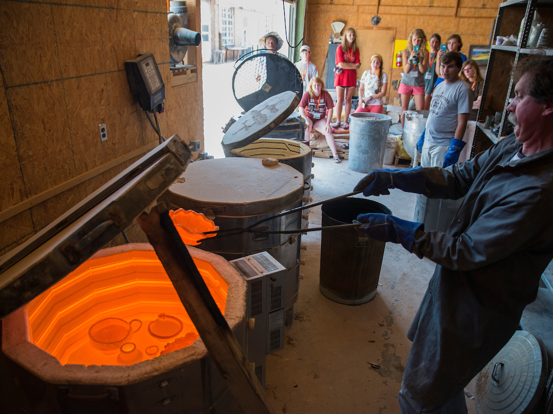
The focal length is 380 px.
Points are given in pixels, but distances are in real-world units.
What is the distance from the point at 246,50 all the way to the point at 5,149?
1051cm

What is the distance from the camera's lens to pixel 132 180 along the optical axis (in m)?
0.90

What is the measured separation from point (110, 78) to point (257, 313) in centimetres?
176

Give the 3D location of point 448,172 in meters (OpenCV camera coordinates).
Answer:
(1.03, -0.21, 2.27)

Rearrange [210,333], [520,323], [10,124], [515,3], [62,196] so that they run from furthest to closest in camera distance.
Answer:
[515,3] > [520,323] > [62,196] > [10,124] > [210,333]

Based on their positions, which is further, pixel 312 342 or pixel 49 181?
pixel 312 342

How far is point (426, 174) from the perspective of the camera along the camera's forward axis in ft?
7.53

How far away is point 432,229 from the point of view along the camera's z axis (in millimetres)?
4144

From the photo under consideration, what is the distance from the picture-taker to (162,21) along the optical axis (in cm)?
299

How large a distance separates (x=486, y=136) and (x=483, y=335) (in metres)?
3.30

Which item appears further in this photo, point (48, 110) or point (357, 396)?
point (357, 396)

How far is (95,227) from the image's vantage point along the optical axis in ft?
2.52

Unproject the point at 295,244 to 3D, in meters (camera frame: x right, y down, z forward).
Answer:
(0.14, 0.29, 2.86)

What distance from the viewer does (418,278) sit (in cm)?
376

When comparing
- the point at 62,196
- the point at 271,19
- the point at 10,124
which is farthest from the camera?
the point at 271,19

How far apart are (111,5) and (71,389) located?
2.25m

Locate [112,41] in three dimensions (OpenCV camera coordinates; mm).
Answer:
(-1057, -1072, 2415)

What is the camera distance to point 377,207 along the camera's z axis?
330 centimetres

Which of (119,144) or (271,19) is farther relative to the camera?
(271,19)

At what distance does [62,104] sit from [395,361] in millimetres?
2772

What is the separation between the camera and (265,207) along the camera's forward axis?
229 centimetres

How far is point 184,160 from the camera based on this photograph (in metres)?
0.88

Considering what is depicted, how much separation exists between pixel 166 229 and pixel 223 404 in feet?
3.02
